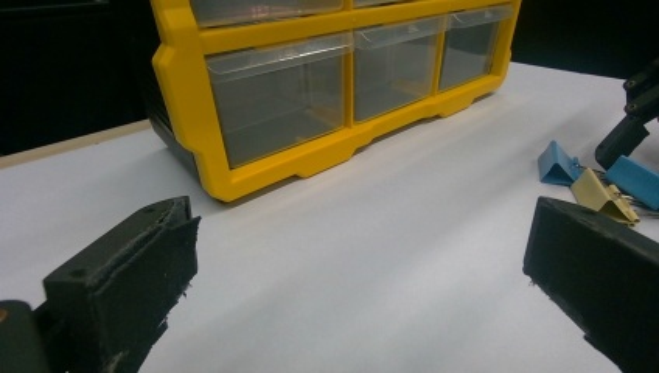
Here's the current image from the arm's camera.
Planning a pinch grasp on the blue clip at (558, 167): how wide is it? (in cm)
about 3 cm
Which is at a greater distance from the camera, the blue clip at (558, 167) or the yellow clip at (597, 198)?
the blue clip
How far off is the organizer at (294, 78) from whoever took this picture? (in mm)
about 249 mm
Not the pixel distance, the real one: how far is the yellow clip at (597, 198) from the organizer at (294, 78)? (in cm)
about 23 cm
